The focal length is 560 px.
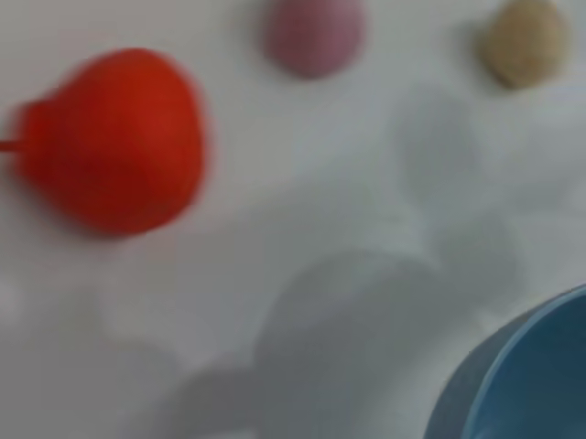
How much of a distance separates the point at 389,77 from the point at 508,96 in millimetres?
95

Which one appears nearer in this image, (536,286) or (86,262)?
(86,262)

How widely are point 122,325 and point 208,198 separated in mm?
78

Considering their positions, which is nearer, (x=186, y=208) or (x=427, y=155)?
(x=186, y=208)

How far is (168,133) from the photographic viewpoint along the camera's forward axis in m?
0.238

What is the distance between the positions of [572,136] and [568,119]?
0.56 inches

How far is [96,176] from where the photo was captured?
0.792ft

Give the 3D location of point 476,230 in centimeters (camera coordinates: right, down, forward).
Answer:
(11.8, 0.6, 34.8)

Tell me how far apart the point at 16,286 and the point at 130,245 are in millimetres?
53

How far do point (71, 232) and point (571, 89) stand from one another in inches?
14.55

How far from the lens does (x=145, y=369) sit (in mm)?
256

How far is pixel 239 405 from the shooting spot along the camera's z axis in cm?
26.4

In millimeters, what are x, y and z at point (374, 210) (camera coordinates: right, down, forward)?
(52, -6, 328)

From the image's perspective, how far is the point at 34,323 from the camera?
248 mm

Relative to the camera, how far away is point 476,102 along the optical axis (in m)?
0.387

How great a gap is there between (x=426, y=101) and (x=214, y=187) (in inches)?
6.39

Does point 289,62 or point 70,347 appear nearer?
point 70,347

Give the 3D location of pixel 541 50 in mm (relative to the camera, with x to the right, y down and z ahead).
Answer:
(168, -113, 372)

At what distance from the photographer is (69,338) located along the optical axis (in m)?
0.250

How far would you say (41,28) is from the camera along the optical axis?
30.0 cm

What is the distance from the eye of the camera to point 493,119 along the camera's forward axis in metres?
0.387
